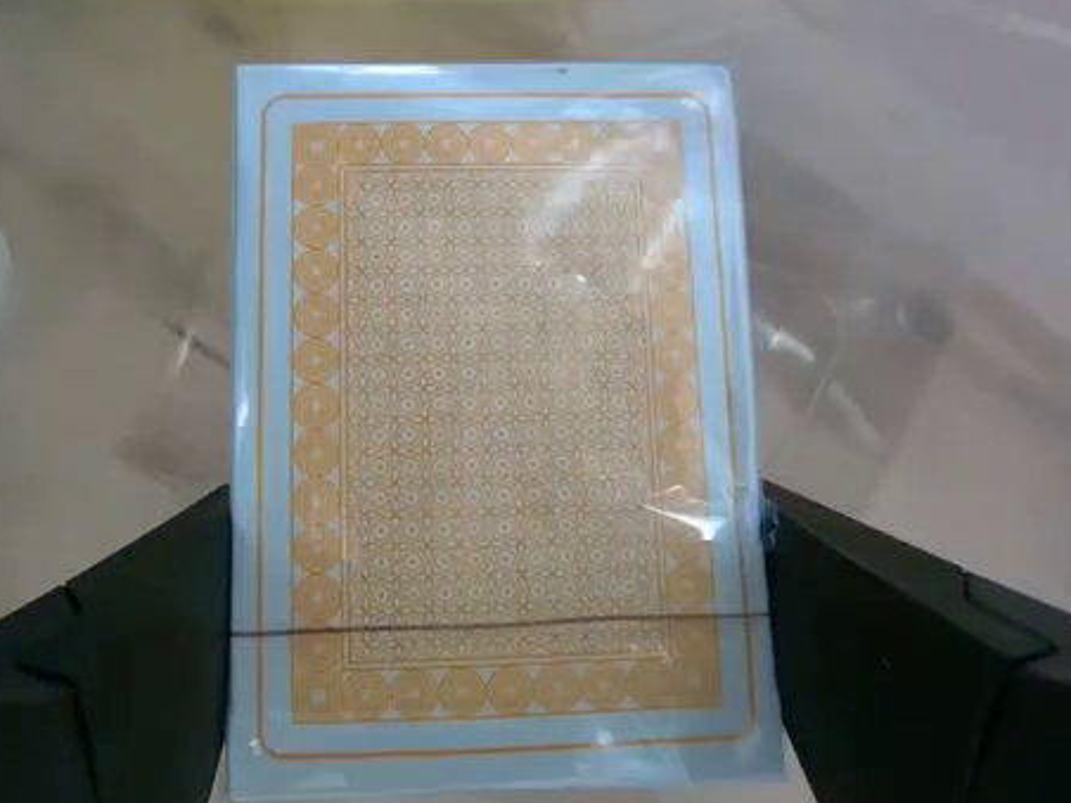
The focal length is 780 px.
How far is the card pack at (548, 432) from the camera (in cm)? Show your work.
True size ~ 6.2 cm
Endpoints: (235, 432), (754, 432)
Size in pixels = 754 - 235 = 519 px
Depth = focal length * true size / size in pixels = 780 * 6.2 / 519 = 9.3 cm
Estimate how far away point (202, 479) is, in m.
0.24
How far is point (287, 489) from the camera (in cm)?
9.0
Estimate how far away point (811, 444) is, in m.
0.22
